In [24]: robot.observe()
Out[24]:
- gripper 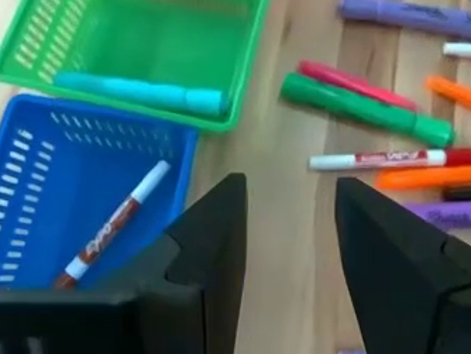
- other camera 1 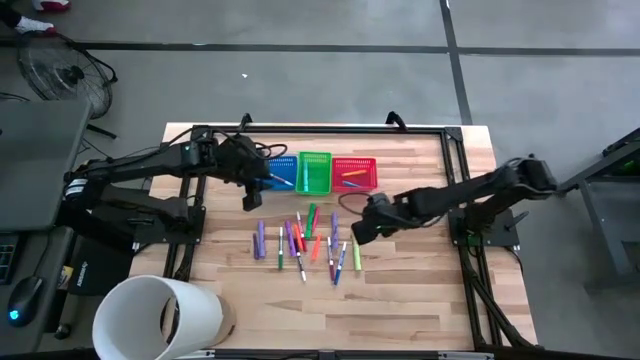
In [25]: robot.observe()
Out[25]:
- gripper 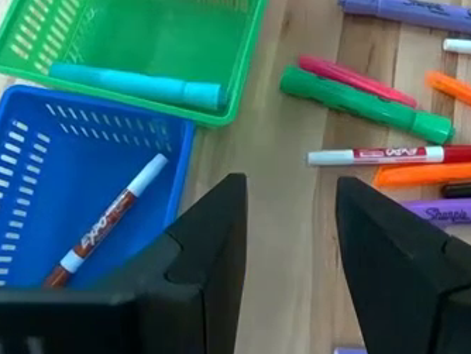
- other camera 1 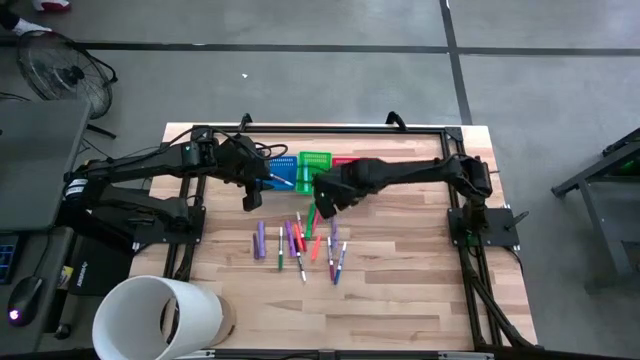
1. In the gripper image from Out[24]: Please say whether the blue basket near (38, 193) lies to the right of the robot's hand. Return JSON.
{"answer": false}
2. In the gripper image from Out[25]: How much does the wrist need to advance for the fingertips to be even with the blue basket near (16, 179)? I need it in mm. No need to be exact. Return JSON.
{"answer_mm": 151}
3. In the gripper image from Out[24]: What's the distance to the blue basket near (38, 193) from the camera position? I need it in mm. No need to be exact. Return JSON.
{"answer_mm": 296}
